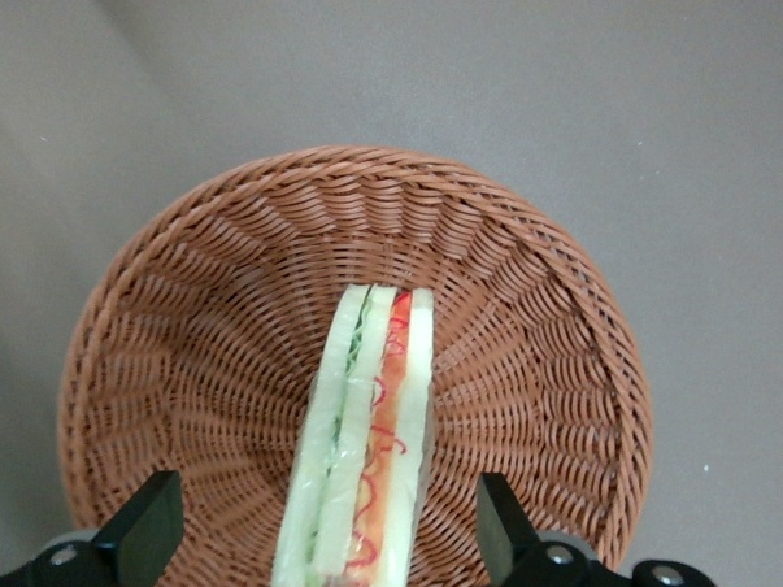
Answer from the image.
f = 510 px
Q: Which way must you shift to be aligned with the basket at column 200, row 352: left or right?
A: That's left.
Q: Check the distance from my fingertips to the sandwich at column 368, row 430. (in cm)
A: Something like 5 cm.
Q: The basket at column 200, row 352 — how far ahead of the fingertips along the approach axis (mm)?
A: Approx. 127 mm.
